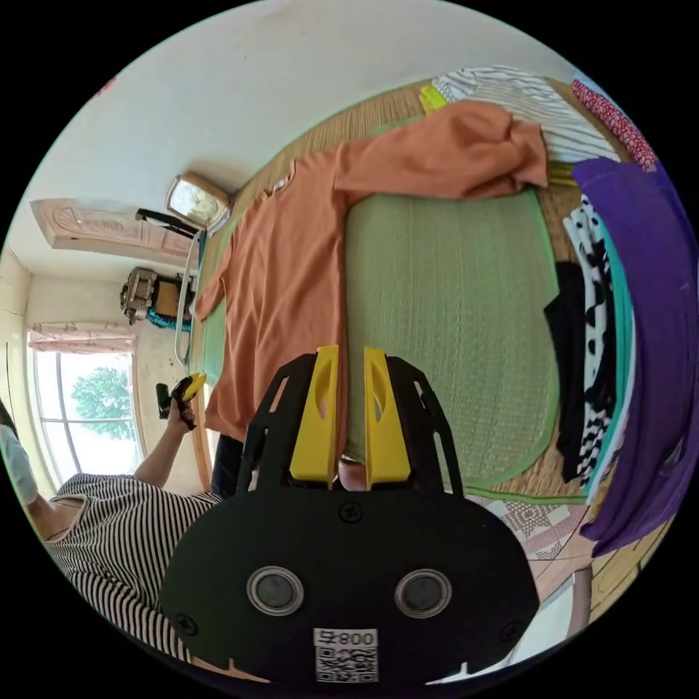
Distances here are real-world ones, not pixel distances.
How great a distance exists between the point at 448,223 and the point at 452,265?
0.083 m

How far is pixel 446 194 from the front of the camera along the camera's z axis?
0.907 ft

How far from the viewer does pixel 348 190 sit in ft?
1.307

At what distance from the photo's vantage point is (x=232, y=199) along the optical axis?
3.072 ft

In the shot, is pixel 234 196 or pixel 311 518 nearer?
pixel 311 518

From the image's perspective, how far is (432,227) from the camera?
30.6 centimetres

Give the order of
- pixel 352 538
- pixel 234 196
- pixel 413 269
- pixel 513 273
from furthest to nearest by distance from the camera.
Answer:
pixel 234 196, pixel 413 269, pixel 513 273, pixel 352 538

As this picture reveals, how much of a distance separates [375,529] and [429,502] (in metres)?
0.017

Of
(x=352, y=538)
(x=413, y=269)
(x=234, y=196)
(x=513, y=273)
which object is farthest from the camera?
(x=234, y=196)

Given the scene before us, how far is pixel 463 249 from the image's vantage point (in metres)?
0.278

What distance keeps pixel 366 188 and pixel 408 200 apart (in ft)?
0.352

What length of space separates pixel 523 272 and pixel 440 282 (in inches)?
5.34

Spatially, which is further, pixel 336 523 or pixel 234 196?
pixel 234 196

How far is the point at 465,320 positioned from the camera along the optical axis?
28.0 centimetres

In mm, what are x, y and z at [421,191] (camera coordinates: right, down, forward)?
(132, -307, 301)

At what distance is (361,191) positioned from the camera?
15.37 inches

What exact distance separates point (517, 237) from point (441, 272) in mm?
145

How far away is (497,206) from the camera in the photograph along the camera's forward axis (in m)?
0.236

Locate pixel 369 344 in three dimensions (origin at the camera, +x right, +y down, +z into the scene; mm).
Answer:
(32, -17, 373)

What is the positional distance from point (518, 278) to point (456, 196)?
182 mm

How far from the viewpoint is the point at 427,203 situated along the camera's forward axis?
1.013 ft

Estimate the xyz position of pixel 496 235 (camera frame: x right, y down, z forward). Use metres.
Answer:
(0.233, -0.190, 0.244)
